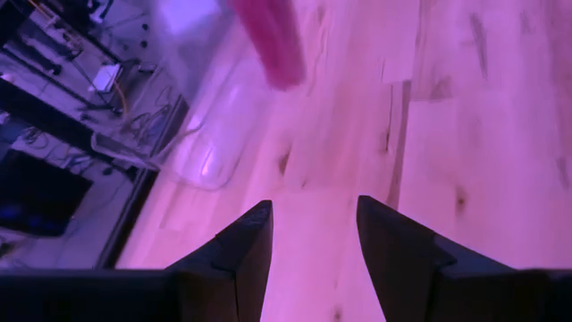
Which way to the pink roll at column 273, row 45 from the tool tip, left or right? left
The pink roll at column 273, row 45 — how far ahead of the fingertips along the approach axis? about 17.8 centimetres
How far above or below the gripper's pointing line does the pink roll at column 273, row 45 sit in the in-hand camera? 6.7 centimetres up
